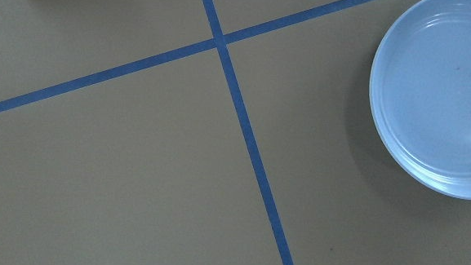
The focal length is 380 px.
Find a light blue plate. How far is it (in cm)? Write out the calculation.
Position in the image: (432, 95)
Opposite edges: (420, 1), (420, 182)
Apparent span = 182 - 1 = 181 px
Physical span ≈ 17.1 cm
Distance = focal length * physical span / apparent span = 380 * 17.1 / 181 = 35.9 cm
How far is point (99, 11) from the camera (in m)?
0.382
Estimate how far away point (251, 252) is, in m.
0.372
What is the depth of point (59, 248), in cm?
37.1
